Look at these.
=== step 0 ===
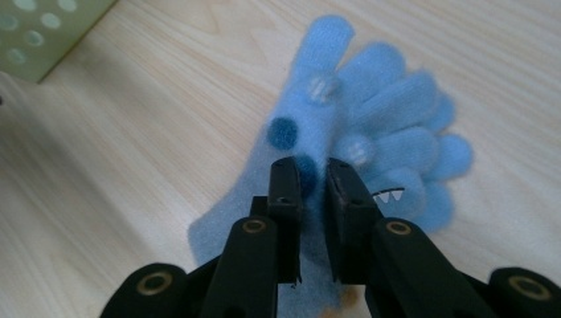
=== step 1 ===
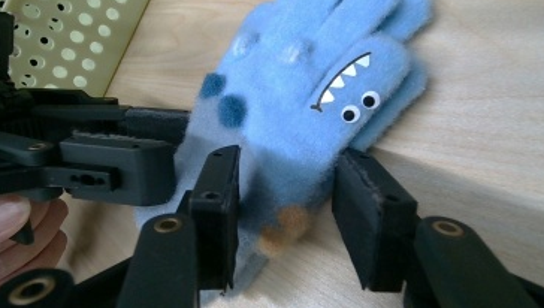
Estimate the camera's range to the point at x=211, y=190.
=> approx. 2.9 in
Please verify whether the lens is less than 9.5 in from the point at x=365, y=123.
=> yes
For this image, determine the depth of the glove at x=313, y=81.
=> approx. 4.3 in
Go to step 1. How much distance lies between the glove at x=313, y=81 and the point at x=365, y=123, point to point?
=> approx. 0.9 in
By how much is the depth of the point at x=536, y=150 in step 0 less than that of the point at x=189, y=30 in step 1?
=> 3.2 in
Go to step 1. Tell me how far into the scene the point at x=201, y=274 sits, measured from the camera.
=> approx. 2.9 in
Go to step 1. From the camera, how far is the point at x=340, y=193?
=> approx. 3.5 in
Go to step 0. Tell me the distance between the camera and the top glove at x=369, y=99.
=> approx. 3.8 in
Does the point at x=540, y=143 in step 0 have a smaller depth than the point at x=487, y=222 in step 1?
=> no
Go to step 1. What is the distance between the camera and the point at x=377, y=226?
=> approx. 2.7 in
